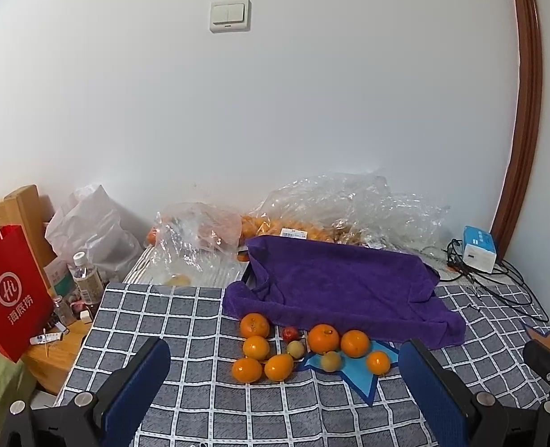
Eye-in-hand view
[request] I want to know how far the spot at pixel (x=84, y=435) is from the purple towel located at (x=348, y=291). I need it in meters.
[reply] roughly 0.457 m
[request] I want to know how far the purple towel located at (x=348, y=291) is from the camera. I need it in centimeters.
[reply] roughly 45.7 cm
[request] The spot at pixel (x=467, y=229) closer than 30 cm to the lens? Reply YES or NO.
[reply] NO
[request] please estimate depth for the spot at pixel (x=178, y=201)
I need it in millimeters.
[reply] roughly 682 mm
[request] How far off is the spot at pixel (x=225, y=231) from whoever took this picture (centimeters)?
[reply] roughly 53.9 cm
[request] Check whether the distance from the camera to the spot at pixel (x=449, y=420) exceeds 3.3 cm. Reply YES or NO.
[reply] YES
